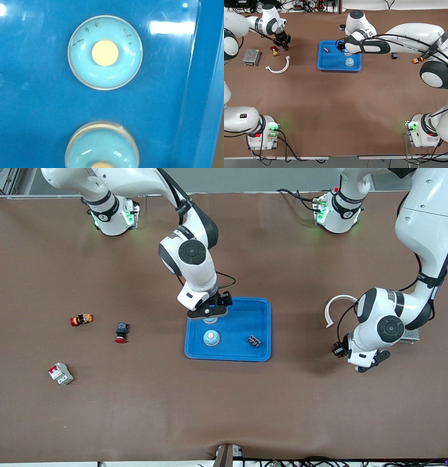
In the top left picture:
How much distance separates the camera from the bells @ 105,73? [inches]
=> 9.2in.
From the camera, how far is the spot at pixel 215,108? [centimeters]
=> 24.5cm.
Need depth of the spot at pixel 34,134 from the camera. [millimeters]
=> 273mm.
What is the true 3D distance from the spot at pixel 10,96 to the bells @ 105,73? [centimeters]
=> 9.8cm.
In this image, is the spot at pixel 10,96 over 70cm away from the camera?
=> Nope.
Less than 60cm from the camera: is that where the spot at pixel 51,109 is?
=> Yep.
